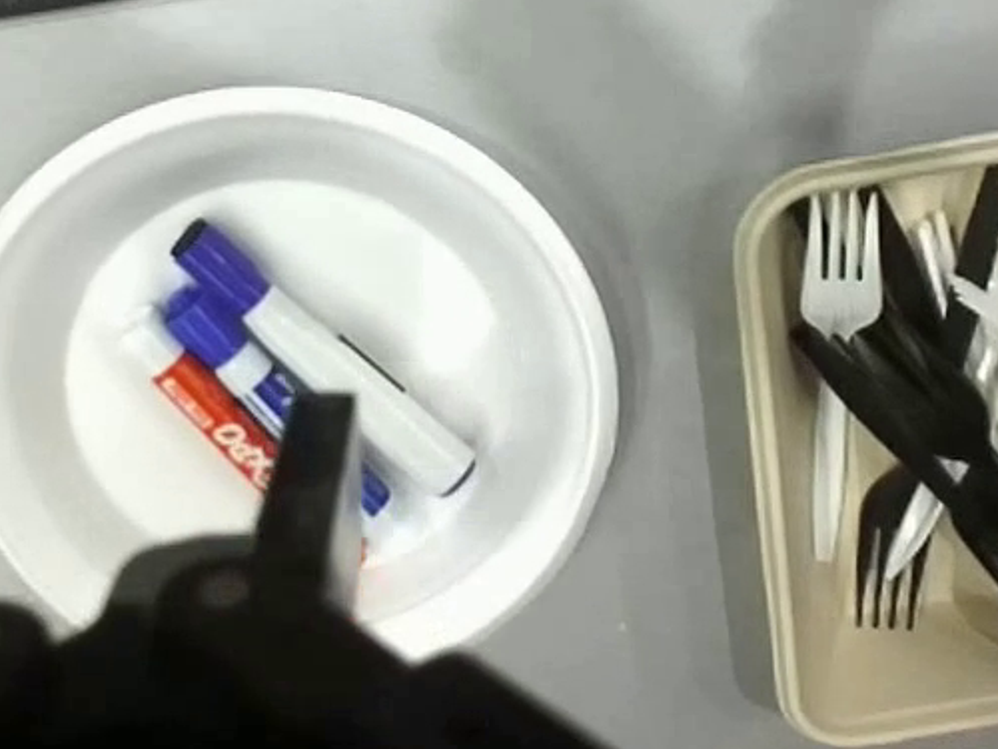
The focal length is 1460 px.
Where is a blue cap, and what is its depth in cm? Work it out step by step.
Location: (212, 262)
Endpoints: (183, 231), (257, 305)
Size in the image = √((257 − 183)² + (305 − 231)²) = 105 px
True size ≈ 3.4 cm
Depth = focal length × true size / size in the image = 1460 × 3.4 / 105 = 47.3 cm
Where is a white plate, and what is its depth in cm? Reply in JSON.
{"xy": [390, 226], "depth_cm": 48.8}
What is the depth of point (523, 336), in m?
0.50
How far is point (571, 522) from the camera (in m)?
0.51
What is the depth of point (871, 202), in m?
0.48
